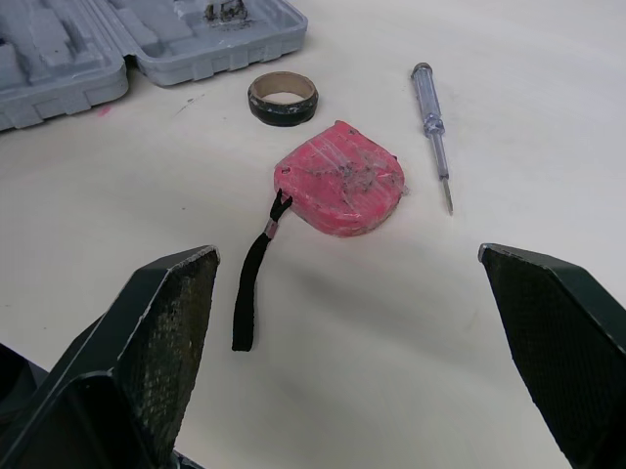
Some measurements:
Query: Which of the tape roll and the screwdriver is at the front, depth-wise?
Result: the tape roll
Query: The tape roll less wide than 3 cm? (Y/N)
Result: N
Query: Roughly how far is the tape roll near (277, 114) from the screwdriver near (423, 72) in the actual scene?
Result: 11.7 cm
